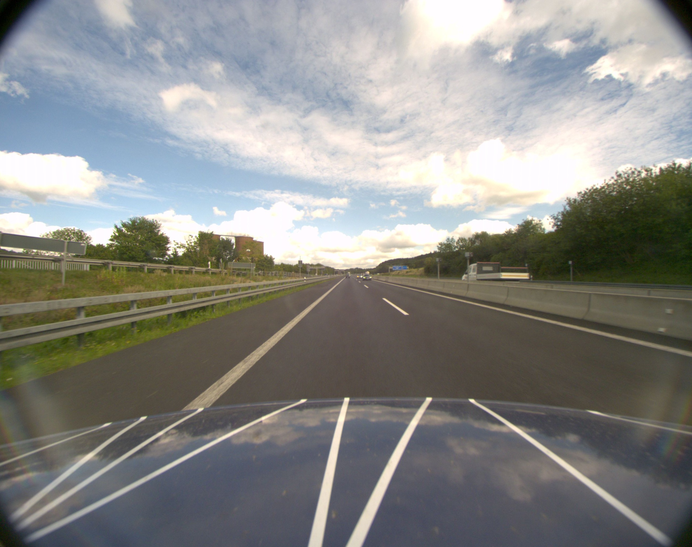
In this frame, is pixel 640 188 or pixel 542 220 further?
pixel 542 220

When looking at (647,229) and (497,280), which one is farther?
(647,229)

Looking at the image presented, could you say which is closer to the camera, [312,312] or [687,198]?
[312,312]

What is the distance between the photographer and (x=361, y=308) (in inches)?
451

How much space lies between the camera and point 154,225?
3336cm

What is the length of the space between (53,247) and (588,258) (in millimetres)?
42005

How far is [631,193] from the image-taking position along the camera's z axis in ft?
72.6

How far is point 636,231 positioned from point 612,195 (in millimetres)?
4333

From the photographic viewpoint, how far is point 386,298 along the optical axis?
15.6 metres

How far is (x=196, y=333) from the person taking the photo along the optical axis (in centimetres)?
734

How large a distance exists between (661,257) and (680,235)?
94.7 inches

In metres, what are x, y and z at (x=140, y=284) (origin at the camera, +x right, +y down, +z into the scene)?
(-10.63, 0.44, 12.50)

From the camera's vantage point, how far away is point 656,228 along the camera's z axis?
70.6 feet

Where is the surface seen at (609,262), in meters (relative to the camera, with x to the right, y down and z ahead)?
(27.49, -1.43, 25.48)

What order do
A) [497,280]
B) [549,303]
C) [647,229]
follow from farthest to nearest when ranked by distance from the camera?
[647,229], [497,280], [549,303]

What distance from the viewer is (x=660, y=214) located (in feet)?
69.9

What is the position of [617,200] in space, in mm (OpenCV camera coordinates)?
(26440, -7326, 23741)

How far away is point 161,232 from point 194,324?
32759 mm

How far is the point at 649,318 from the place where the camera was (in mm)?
5485

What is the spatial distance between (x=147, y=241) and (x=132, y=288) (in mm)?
25432

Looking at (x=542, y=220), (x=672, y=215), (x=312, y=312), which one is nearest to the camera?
(x=312, y=312)

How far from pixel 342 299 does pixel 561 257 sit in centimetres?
2864

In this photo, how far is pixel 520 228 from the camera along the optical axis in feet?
135
